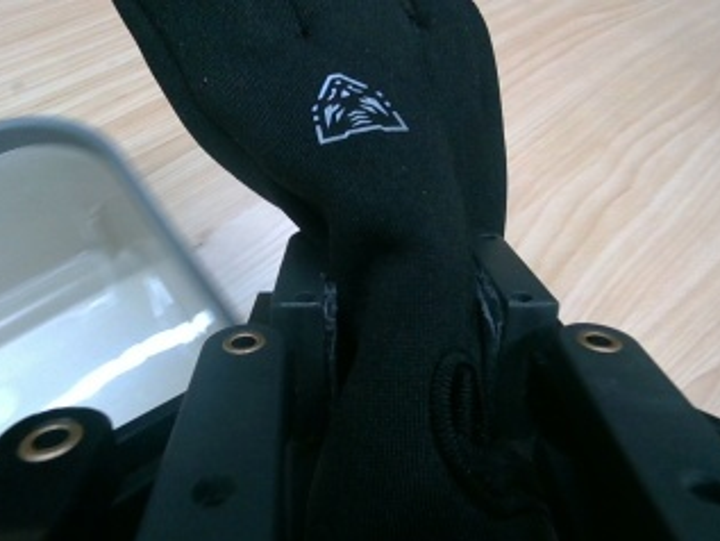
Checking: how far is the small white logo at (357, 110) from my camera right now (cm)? I'd say 9.7 cm.
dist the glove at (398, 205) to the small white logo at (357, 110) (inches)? 0.9 in
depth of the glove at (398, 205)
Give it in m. I'd say 0.091 m.
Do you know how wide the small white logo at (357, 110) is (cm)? That'd be about 1.5 cm.
